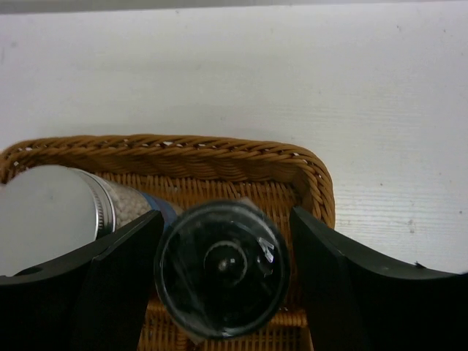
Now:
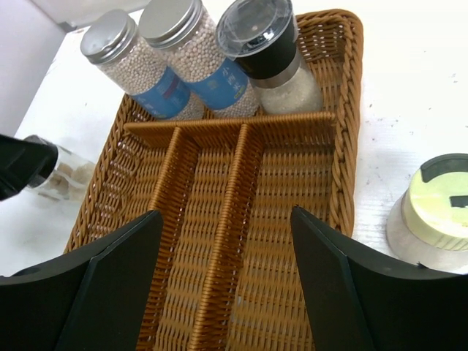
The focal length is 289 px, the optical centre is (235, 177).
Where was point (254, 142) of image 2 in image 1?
hidden
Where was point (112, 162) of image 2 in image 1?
out of view
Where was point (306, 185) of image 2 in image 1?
out of view
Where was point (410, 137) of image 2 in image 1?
hidden
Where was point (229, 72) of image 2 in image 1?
hidden
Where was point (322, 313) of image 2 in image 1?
on the gripper
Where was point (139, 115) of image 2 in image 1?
hidden
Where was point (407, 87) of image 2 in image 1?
[365, 231]
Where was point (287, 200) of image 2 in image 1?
out of view
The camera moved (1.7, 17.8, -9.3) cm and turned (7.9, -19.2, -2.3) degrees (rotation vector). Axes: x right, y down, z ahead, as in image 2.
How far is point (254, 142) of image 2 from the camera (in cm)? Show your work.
Same point in image 1: hidden, so can't triangulate
Depth by eye ≈ 29.9 cm
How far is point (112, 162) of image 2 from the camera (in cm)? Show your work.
Same point in image 1: out of view, so can't triangulate
Depth by eye ≈ 35.6 cm
